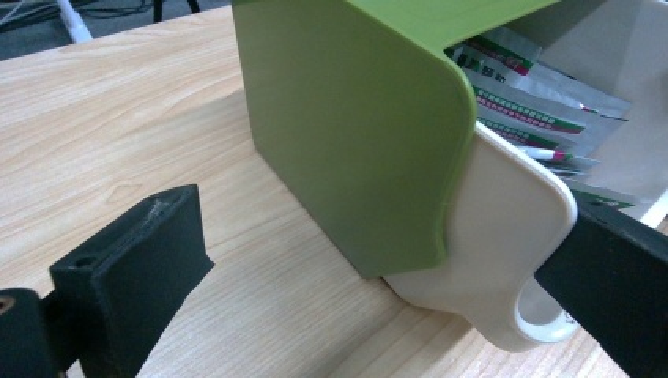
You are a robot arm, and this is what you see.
Judge whether the surface at (372, 177) lies more than 200 millimeters away from the camera. Format: JSON
Answer:
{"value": false}
Camera distance of the surface at (235, 136)? [millimeters] Format: JSON
Answer:
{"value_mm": 241}
Work out how far the surface at (281, 262) is from the camera's viewpoint. [millimeters] Format: JSON
Answer:
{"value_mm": 185}
I want to know how far the surface at (649, 40) is from the camera. [millimeters] Format: JSON
Answer:
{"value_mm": 135}
I want the depth gap: how far behind the surface at (471, 178) is the surface at (200, 337)? [millimeters] Format: JSON
Answer:
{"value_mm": 76}
Distance of the surface at (281, 262) relative to the surface at (649, 40)? [millimeters] Format: JSON
Answer:
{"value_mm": 189}
